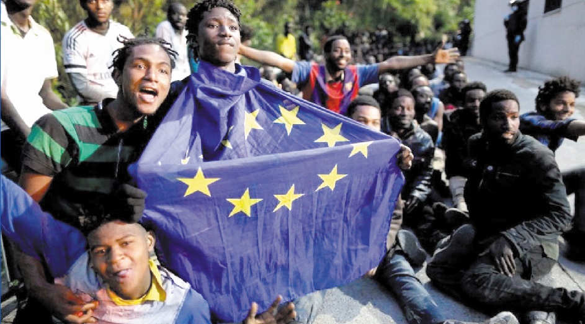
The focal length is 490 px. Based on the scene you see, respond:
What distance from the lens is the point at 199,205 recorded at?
2365mm

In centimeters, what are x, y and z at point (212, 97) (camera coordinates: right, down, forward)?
(-42, -33, 255)

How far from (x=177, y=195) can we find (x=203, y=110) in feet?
1.65

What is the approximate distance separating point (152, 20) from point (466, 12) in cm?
2440

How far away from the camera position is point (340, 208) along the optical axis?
9.27 feet

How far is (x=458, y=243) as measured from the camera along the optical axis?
349cm

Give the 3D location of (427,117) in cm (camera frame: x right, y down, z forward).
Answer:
(163, -54, 592)

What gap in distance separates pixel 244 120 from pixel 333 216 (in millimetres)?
746

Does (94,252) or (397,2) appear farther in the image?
(397,2)

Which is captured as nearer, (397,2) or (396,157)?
(396,157)

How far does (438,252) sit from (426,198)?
0.93m

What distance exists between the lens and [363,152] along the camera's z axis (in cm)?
282

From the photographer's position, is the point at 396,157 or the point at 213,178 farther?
the point at 396,157

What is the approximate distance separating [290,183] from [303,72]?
2053mm

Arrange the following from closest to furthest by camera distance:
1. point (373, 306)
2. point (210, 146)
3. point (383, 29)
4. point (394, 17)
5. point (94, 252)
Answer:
point (94, 252) → point (210, 146) → point (373, 306) → point (383, 29) → point (394, 17)

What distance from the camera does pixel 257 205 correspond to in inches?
99.7

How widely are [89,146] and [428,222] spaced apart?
3.01m

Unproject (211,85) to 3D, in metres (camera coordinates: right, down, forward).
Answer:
(-0.42, -0.40, 2.57)

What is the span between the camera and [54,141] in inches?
82.6

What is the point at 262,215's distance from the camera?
2.55 m

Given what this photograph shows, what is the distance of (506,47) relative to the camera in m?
16.1

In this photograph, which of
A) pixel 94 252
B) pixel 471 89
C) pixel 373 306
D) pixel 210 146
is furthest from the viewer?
pixel 471 89

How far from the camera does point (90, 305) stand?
2.02 m
